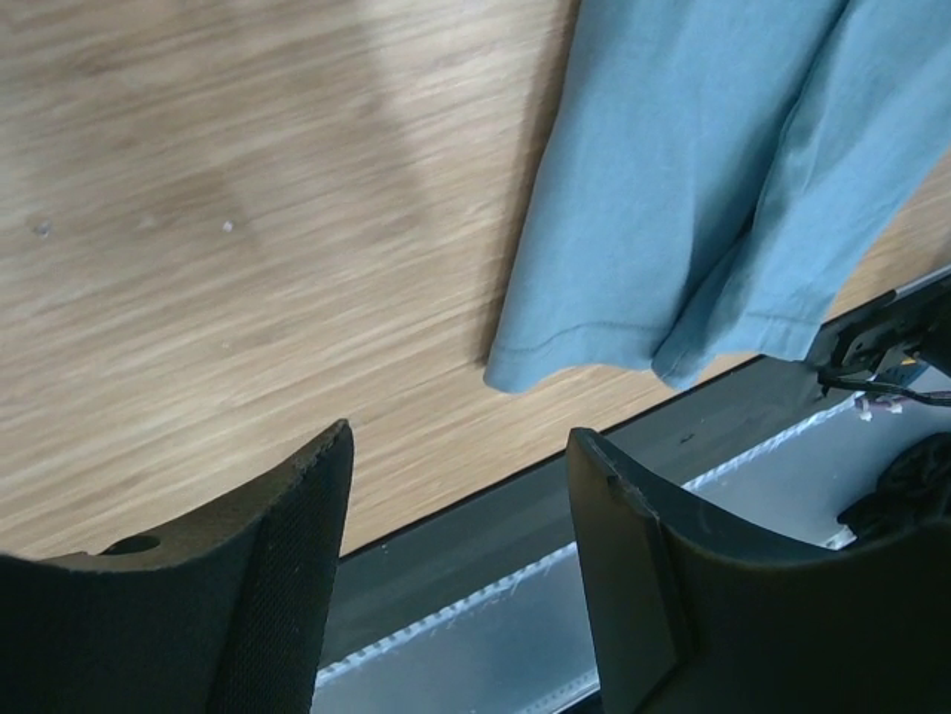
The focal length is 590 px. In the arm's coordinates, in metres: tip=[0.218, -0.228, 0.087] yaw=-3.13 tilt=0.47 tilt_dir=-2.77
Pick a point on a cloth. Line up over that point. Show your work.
Cloth: pixel (737, 145)
Where the gripper would land: (369, 279)
Offset right in the image ≈ 0.154 m
Offset up in the image ≈ 0.025 m
Image right, in the arm's axes = (cos(yaw), sin(yaw)) = (cos(-3.13), sin(-3.13)) = (-1.000, -0.012)
Image up, in the arm's axes = (-sin(yaw), cos(yaw)) = (0.012, -1.000)
Move = offset right × image right + offset up × image up = 0.154 × (-1.000, -0.012) + 0.025 × (0.012, -1.000) = (-0.154, -0.027) m
New position = tip + move = (0.218, -0.228) + (-0.154, -0.027) = (0.064, -0.255) m
Distance to move = √((-0.154)² + (-0.027)²) = 0.156 m
Already lined up (within 0.02 m)? 0.156 ≥ 0.02, so no
